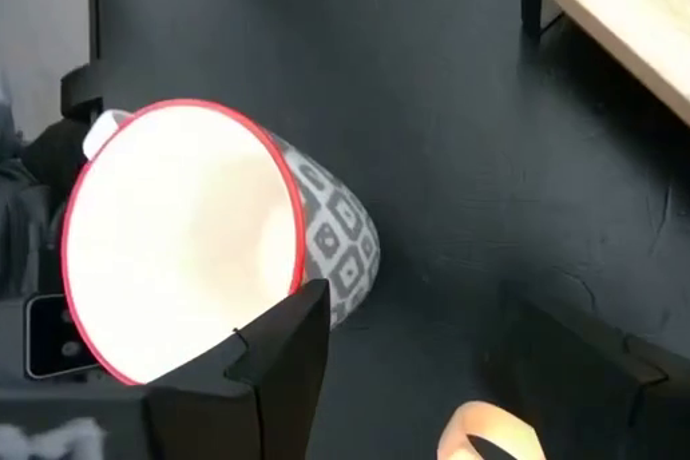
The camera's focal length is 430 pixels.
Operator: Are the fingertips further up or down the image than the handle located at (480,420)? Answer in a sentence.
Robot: In the image, the fingertips appear further up.
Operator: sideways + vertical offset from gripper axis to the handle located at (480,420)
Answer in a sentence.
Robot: The gripper should go 32 millimetres to the right and 75 millimetres down.
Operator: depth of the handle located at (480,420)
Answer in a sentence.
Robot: It's roughly 166 millimetres from the lens.
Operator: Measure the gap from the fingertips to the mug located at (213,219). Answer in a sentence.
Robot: It measures 83 millimetres.
